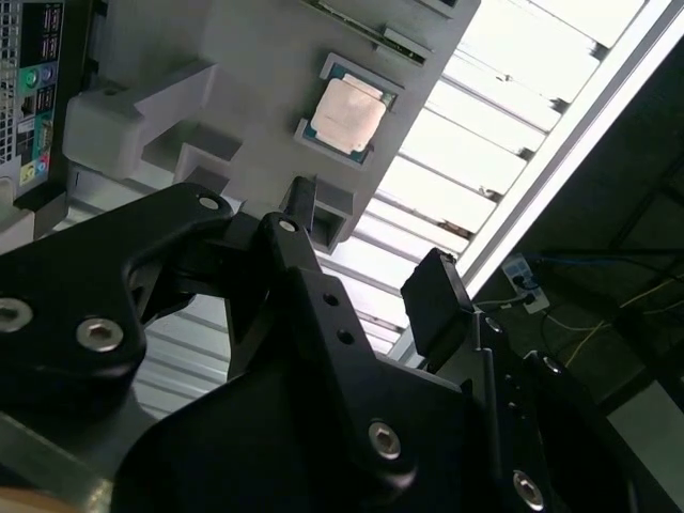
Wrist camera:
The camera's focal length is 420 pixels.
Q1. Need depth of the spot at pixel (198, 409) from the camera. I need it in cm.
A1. It's 6.2 centimeters away.

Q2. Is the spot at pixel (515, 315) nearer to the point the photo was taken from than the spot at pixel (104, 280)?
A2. no

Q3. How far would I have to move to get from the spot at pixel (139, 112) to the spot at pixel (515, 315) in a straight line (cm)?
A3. That's roughly 145.5 centimeters.

